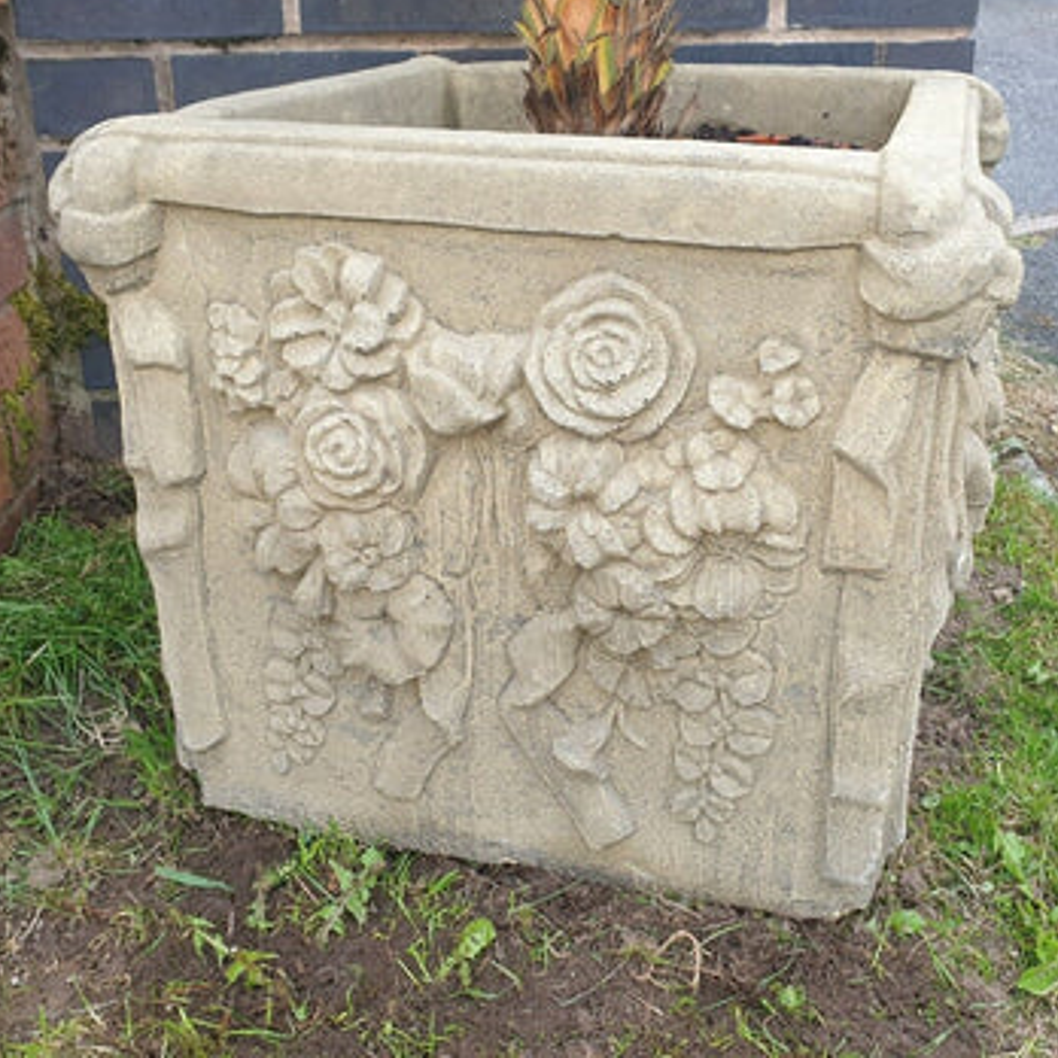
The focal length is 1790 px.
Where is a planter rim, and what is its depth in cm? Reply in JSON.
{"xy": [518, 159], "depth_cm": 89.2}
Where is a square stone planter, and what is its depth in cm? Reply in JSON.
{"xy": [554, 460], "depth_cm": 92.7}
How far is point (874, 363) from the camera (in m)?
0.881
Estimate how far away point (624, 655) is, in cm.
96.0
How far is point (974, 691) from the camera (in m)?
1.214
